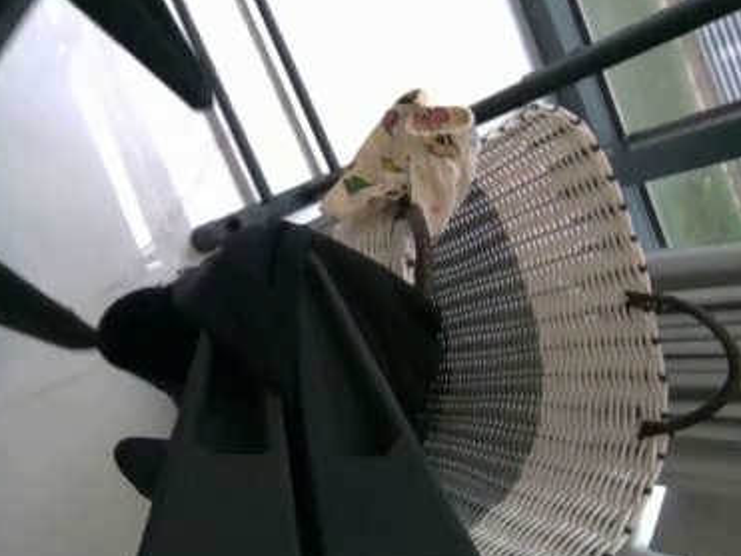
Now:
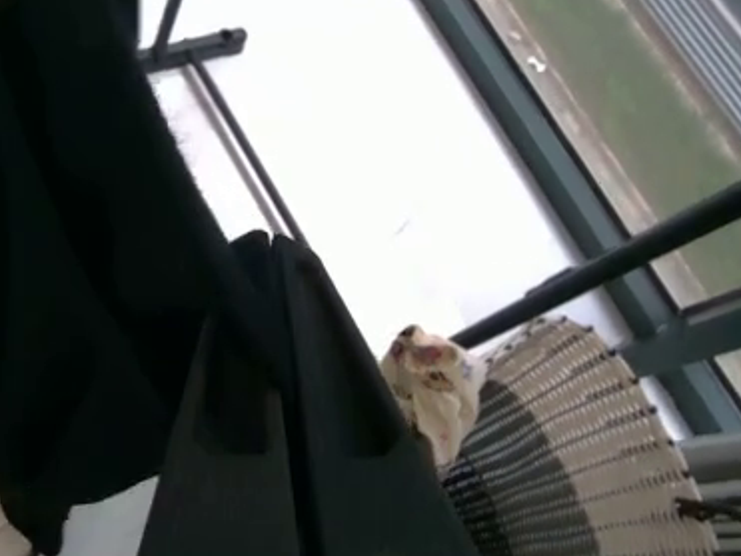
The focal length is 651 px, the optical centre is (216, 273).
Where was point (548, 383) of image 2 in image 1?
[519, 179]
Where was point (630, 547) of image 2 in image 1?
[569, 336]
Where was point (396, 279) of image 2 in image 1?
[362, 75]
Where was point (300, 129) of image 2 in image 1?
out of view
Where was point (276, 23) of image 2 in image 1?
out of view
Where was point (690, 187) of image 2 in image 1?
[668, 4]
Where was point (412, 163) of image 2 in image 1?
out of view
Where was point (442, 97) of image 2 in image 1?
out of view
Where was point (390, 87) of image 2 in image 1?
out of view
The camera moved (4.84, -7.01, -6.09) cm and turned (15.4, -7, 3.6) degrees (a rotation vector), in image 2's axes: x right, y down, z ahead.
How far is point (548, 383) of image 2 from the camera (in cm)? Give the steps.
Same point in image 1: (519, 179)
Lens distortion: small
Corrected for the turn = (519, 179) rotated by (-15.4, 7, -3.6) degrees = (618, 332)
Disparity in x = 618 - 548 = 70 px
Pixels from centre = 618 - 216 = 402 px
Depth = (focal length * move right - pixels from centre * move ahead) / disparity = (651 * 4.84 - 402 * (-6.09)) / 70 = (3150.84 - (-2448.18)) / 70 = 5599.02 / 70 = 80.0 cm
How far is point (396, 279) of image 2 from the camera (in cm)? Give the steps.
Same point in image 1: (362, 75)
Lens distortion: small
Corrected for the turn = (362, 75) rotated by (-15.4, 7, -3.6) degrees = (433, 241)
Disparity in y = 241 - 279 = -38 px
Pixels from centre = 241 - 273 = -32 px
Depth = (focal length * move down - pixels from centre * move ahead) / disparity = (651 * (-7.01) - (-32) * (-6.09)) / (-38) = (-4563.51 - 194.88) / (-38) = -4758.39 / (-38) = 125.2 cm
